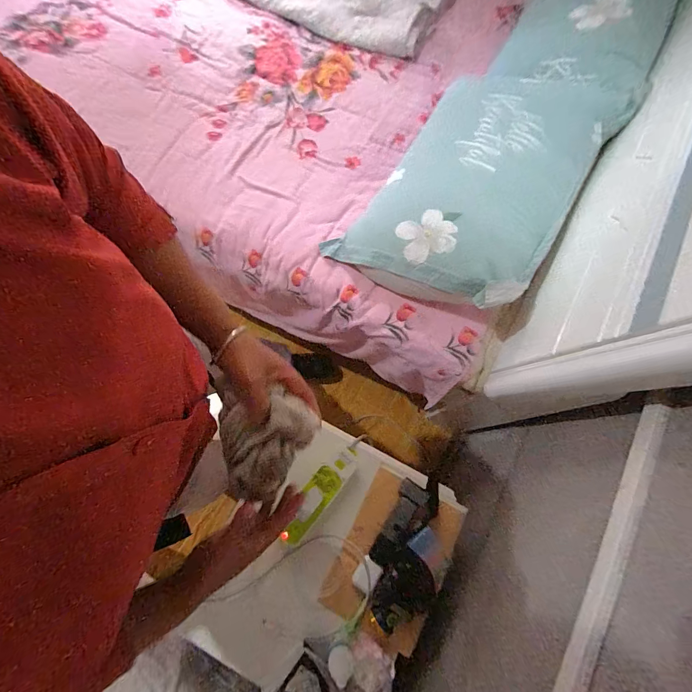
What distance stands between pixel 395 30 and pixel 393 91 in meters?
0.25

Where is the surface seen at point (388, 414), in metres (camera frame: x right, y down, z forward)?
(0.149, 0.243, 1.227)

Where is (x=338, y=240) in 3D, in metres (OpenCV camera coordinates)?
(-0.018, -0.249, 0.818)

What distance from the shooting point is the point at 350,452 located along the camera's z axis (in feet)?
2.28

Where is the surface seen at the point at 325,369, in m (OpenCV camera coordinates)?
(-0.074, 0.084, 1.246)

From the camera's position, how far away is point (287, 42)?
1.08 m

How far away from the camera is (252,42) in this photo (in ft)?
3.52

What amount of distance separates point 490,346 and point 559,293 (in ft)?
0.53

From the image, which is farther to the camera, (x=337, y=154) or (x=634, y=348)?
(x=337, y=154)

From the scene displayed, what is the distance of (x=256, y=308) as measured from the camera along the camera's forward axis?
1.05 meters

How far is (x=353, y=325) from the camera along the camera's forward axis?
2.594ft

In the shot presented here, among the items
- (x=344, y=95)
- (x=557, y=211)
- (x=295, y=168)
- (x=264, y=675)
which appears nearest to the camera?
(x=264, y=675)

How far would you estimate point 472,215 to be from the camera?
66.5 cm

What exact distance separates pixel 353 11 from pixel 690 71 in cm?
93.7

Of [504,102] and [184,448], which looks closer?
[184,448]

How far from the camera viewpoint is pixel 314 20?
110.5 cm

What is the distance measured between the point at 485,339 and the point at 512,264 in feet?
0.55

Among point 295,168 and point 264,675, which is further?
point 295,168

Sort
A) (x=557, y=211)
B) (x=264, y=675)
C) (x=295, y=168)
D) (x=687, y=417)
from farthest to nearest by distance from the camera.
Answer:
(x=295, y=168)
(x=557, y=211)
(x=264, y=675)
(x=687, y=417)

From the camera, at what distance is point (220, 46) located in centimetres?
106.2

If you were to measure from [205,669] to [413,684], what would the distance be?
0.37m

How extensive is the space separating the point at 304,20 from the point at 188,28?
0.36 m

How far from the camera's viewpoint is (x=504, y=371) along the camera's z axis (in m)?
0.66
